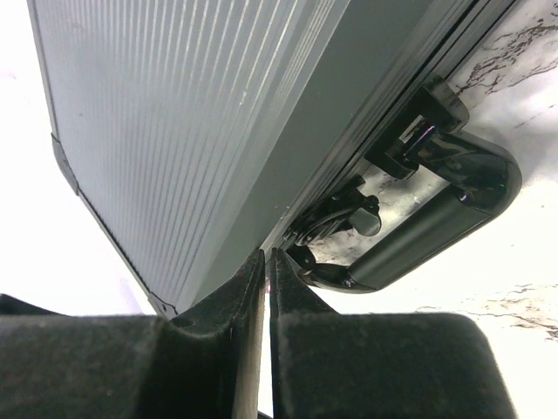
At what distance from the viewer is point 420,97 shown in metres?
0.115

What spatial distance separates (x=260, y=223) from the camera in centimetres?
14.1

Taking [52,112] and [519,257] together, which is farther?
[52,112]

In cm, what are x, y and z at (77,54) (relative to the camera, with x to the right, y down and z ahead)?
(-11.5, -8.8, 19.0)

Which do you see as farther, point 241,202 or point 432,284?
point 432,284

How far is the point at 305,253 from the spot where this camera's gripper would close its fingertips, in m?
0.064

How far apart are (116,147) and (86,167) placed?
0.072 m

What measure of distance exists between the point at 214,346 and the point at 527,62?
15.6 cm

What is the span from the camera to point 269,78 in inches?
4.31

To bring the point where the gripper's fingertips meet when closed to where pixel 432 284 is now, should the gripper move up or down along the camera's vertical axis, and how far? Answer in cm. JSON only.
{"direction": "down", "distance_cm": 2.4}

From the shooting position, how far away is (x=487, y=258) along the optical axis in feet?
0.572

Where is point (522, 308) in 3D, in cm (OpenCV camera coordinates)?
(12.3, 4.9, 17.2)

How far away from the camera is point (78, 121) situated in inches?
9.21

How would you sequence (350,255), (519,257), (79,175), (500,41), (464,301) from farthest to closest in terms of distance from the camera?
(79,175) > (350,255) > (464,301) > (519,257) > (500,41)

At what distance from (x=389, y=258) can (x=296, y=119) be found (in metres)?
0.111

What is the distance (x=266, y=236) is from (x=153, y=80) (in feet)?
0.283

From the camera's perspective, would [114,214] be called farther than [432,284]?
Yes

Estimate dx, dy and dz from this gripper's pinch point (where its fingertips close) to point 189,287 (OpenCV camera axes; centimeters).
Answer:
(-5.0, 2.6, 5.8)

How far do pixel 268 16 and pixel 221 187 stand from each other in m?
0.069

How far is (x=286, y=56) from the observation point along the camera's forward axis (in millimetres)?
102

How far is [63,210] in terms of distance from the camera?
2.373 feet

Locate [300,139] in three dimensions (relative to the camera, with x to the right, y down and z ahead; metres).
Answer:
(0.006, -0.024, 0.112)

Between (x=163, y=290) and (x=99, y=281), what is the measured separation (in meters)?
0.593

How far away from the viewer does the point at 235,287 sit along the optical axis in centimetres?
9.7

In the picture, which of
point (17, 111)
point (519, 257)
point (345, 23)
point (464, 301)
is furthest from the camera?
point (17, 111)

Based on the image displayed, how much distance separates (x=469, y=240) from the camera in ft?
0.582

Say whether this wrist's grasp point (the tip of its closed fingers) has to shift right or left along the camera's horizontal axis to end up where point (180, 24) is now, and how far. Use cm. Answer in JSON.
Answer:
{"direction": "left", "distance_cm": 3.2}
